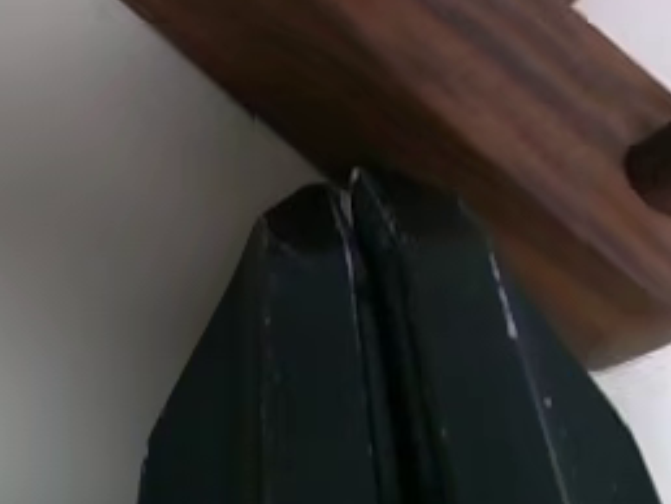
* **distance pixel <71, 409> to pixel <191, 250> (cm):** 1.9
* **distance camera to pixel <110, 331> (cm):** 9.4
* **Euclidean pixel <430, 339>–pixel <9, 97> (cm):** 5.2
